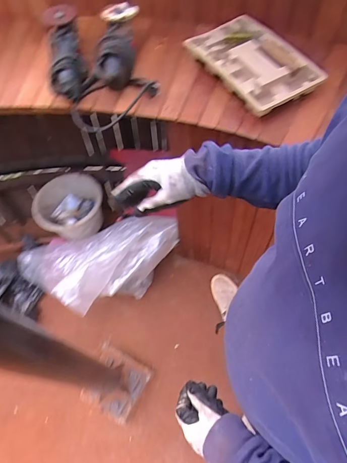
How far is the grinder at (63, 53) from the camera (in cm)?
81.0
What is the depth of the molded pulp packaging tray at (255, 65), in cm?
78.4
